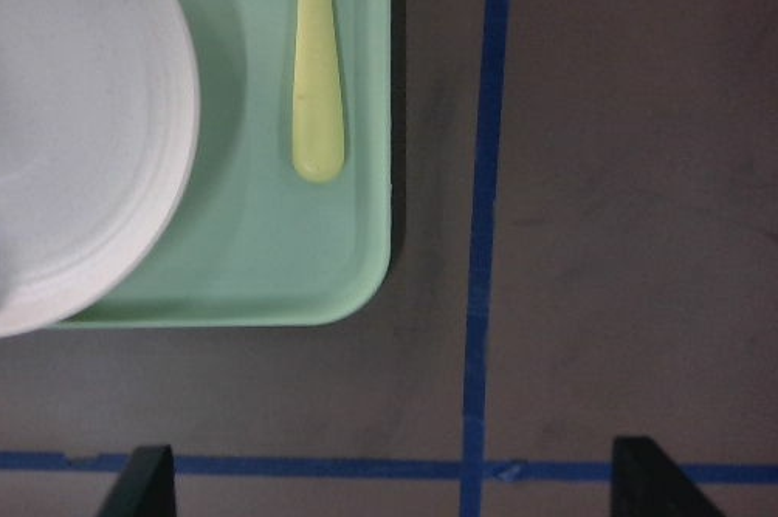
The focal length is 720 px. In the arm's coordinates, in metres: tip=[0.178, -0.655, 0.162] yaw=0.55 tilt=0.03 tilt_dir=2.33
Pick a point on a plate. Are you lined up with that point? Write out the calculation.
Plate: at (68, 89)
Going straight down, the gripper lands at: (367, 300)
Offset right in the image ≈ -0.124 m
Offset up in the image ≈ 0.096 m
Image right, in the arm's axes = (cos(yaw), sin(yaw)) = (cos(0.55), sin(0.55)) = (0.853, 0.523)
Image up, in the arm's axes = (-sin(yaw), cos(yaw)) = (-0.523, 0.853)
Move = offset right × image right + offset up × image up = -0.124 × (0.853, 0.523) + 0.096 × (-0.523, 0.853) = (-0.156, 0.017) m
Target = tip + move = (0.178, -0.655) + (-0.156, 0.017) = (0.022, -0.638) m
Length of the move = √((-0.156)² + 0.017²) = 0.157 m
Lined up (within 0.02 m)? 0.157 ≥ 0.02, so no
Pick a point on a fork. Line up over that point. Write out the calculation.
Fork: at (318, 13)
Going straight down, the gripper lands at: (367, 300)
Offset right in the image ≈ -0.018 m
Offset up in the image ≈ 0.124 m
Image right, in the arm's axes = (cos(yaw), sin(yaw)) = (cos(0.55), sin(0.55)) = (0.853, 0.523)
Image up, in the arm's axes = (-sin(yaw), cos(yaw)) = (-0.523, 0.853)
Move = offset right × image right + offset up × image up = -0.018 × (0.853, 0.523) + 0.124 × (-0.523, 0.853) = (-0.080, 0.096) m
Target = tip + move = (0.178, -0.655) + (-0.080, 0.096) = (0.098, -0.559) m
Length of the move = √((-0.080)² + 0.096²) = 0.125 m
Lined up before moving (within 0.02 m)? 0.125 ≥ 0.02, so no
